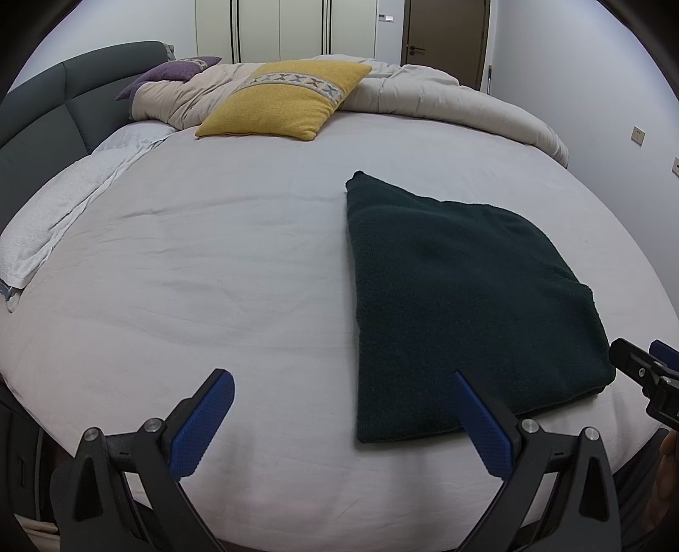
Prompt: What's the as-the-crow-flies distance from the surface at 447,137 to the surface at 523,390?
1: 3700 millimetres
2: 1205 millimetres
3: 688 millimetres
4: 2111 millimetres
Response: 3

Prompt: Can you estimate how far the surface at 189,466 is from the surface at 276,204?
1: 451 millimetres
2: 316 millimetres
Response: 2

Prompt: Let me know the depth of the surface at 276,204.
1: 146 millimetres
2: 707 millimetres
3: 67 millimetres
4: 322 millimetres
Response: 4

